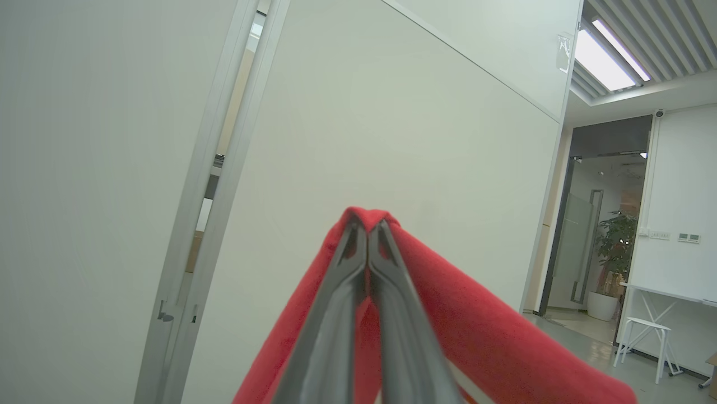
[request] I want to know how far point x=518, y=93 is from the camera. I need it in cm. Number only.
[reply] 87.8
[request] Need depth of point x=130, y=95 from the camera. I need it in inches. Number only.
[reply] 17.9
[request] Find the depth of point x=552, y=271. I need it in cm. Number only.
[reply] 367.9
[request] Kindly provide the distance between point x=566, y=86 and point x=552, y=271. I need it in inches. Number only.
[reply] 140.8
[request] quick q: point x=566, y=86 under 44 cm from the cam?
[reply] no
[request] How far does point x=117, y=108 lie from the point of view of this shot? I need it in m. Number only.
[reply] 0.447
